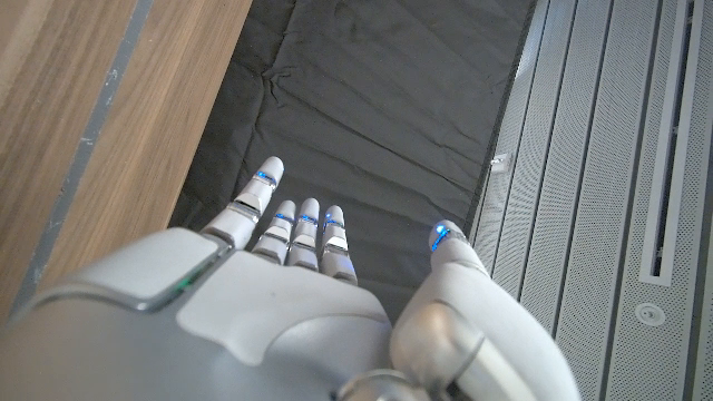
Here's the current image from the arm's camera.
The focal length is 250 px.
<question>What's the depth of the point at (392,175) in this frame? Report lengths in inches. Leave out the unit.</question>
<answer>30.3</answer>
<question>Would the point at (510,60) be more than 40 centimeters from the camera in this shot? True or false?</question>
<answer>true</answer>
